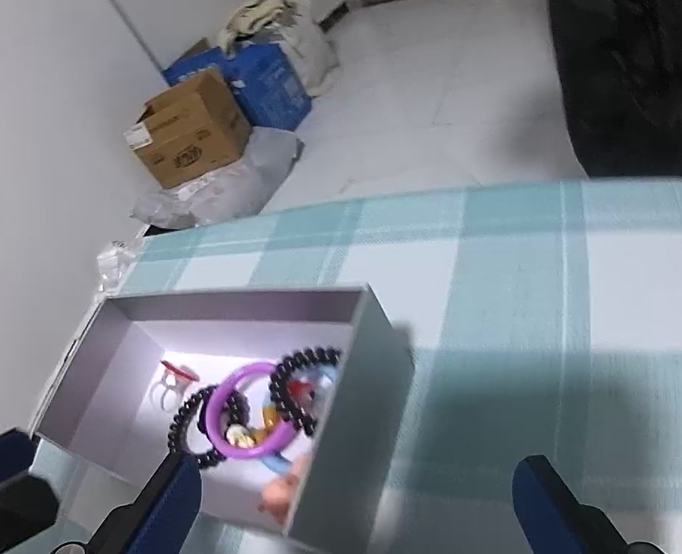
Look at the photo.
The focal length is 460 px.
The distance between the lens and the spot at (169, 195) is 44.9 inches.
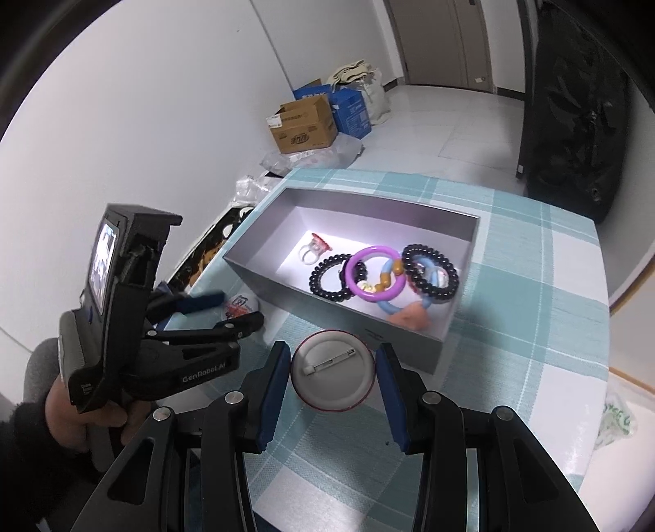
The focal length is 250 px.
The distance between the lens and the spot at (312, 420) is 6.5 inches.
